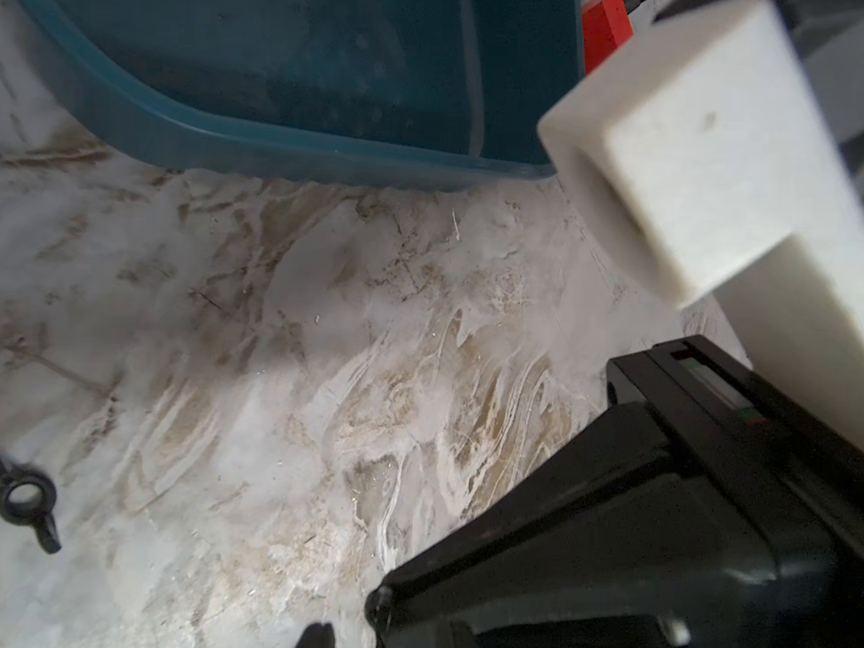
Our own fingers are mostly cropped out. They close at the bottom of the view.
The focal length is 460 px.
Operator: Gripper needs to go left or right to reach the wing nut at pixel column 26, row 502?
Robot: left
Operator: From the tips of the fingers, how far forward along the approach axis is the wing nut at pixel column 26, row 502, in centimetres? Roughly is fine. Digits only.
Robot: 6
